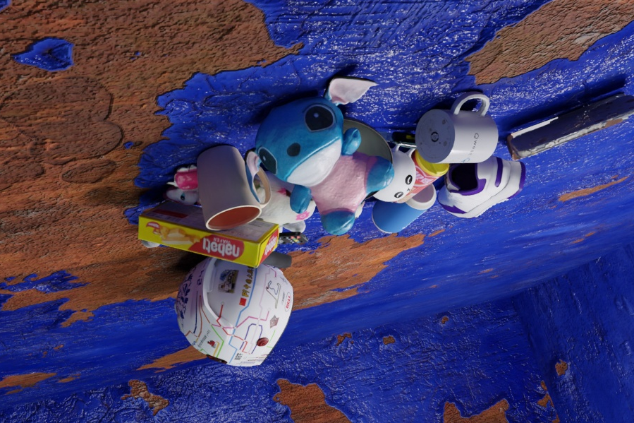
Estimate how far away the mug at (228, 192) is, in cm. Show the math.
Opposite edges: (228, 145), (228, 229)
Actual span parallel to the image plane ≈ 12.3 cm
Span in pixels = 229 − 145 = 84 px
Focal length ≈ 650 px
Depth = focal length × actual span / span in pixels = 650 × 12.3 / 84 = 95.2 cm
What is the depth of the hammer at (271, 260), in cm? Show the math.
Opposite edges: (142, 241), (291, 264)
Actual span parallel to the image plane ≈ 28.2 cm
Span in pixels = √((291 − 142)² + (264 − 241)²) = 151 px
Depth = focal length × actual span / span in pixels = 650 × 28.2 / 151 = 121.4 cm
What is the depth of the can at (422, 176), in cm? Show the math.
Opposite edges: (419, 152), (397, 202)
Actual span parallel to the image plane ≈ 9.6 cm
Span in pixels = √((419 − 397)² + (202 − 152)²) = 55 px
Depth = focal length × actual span / span in pixels = 650 × 9.6 / 55 = 113.5 cm
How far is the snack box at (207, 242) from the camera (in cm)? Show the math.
Opposite edges: (139, 217), (276, 247)
Actual span parallel to the image plane ≈ 21.7 cm
Span in pixels = √((276 − 139)² + (247 − 217)²) = 140 px
Depth = focal length × actual span / span in pixels = 650 × 21.7 / 140 = 100.8 cm
